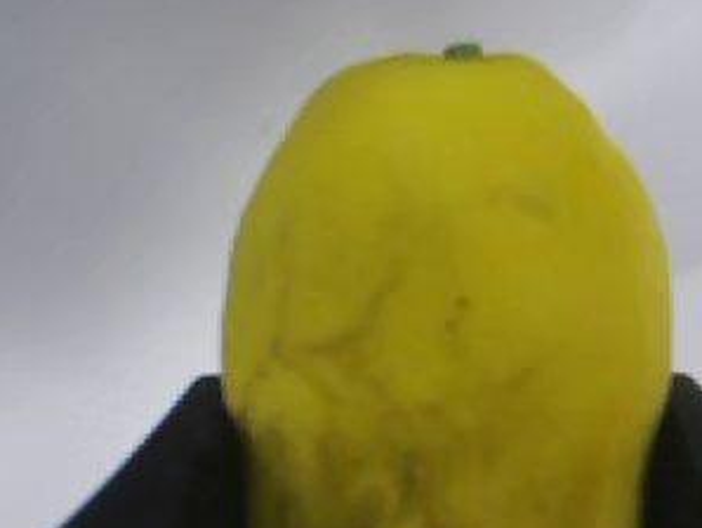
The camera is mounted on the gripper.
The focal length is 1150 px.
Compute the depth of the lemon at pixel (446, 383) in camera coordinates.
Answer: 10.5 centimeters.
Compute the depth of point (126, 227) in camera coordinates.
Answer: 19.4 centimeters.
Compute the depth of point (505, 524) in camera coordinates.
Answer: 10.6 centimeters.
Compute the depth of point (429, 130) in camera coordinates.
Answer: 11.2 centimeters.
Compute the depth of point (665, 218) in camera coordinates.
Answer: 20.3 centimeters.
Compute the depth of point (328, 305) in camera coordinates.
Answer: 10.9 centimeters.
